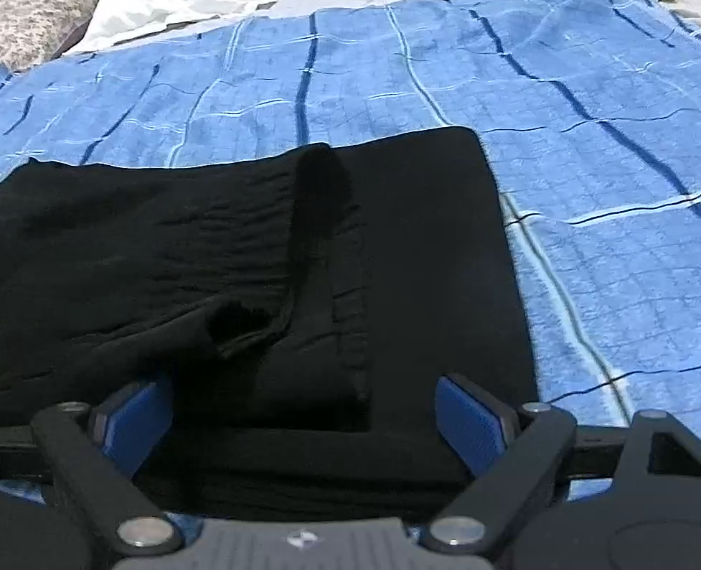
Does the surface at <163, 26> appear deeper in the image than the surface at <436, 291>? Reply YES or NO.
YES
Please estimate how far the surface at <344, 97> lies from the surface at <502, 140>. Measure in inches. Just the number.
6.3
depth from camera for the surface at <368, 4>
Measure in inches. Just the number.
33.8
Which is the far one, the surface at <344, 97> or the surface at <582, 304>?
surface at <344, 97>
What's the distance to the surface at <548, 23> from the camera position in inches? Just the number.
21.0
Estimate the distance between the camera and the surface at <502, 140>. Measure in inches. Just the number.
12.9
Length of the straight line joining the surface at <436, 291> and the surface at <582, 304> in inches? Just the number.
2.6
